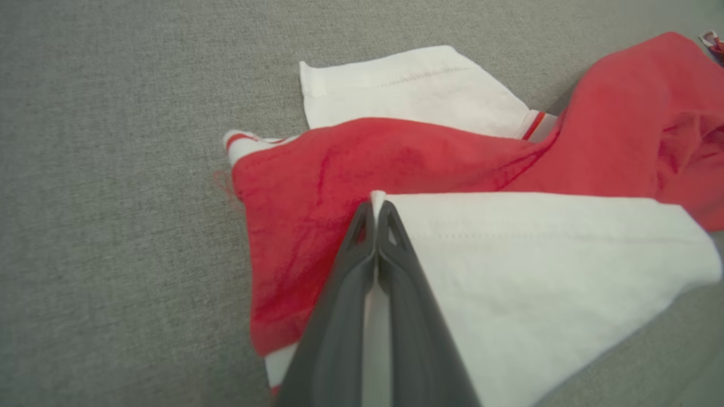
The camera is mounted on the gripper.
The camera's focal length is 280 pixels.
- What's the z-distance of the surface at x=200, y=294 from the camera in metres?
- 0.108 m
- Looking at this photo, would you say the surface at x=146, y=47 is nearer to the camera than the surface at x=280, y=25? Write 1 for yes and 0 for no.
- 1
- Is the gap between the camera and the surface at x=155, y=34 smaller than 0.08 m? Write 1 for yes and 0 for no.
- 0
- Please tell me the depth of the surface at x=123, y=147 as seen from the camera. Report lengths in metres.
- 0.117 m
